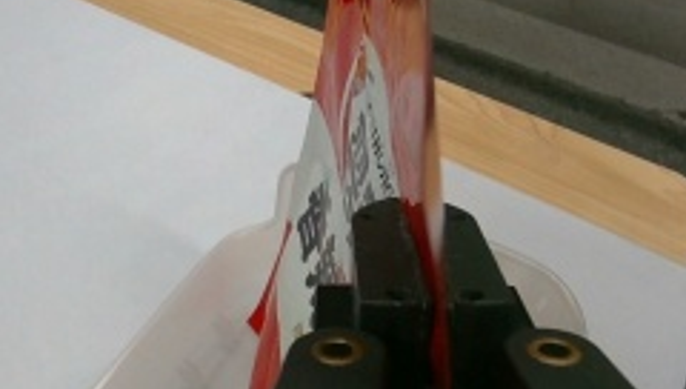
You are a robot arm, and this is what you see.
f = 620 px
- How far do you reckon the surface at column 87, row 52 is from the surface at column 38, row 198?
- approximately 0.131m
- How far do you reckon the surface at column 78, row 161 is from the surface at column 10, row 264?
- approximately 0.073m
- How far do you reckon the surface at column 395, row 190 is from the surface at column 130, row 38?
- approximately 0.380m
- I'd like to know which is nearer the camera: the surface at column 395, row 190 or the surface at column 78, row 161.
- the surface at column 395, row 190
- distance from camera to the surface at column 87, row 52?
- approximately 0.426m
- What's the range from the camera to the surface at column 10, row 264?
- approximately 0.312m
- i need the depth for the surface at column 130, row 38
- approximately 0.437m
